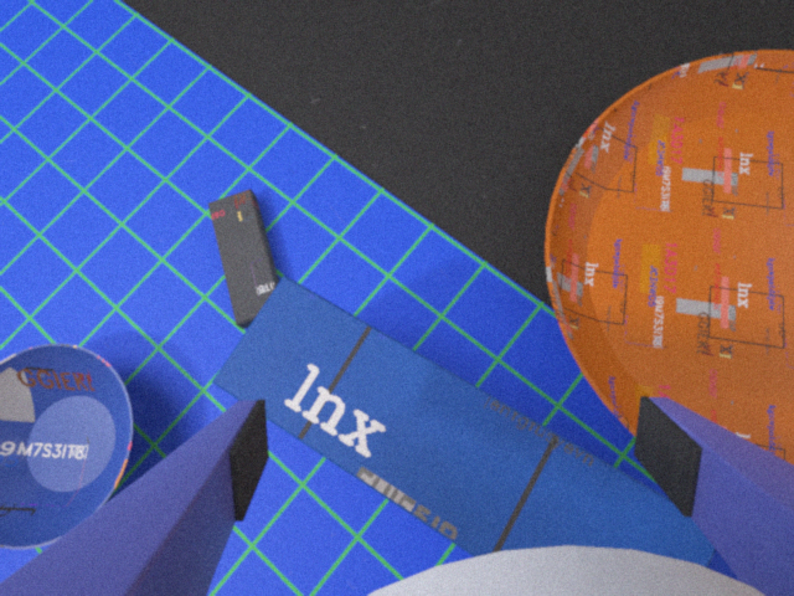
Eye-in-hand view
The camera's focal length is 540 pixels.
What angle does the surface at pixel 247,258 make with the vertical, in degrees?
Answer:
90°
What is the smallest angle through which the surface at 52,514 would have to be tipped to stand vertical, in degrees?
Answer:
45°
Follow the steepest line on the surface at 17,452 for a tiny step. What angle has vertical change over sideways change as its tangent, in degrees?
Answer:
42°
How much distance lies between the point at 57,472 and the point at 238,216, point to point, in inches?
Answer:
6 inches
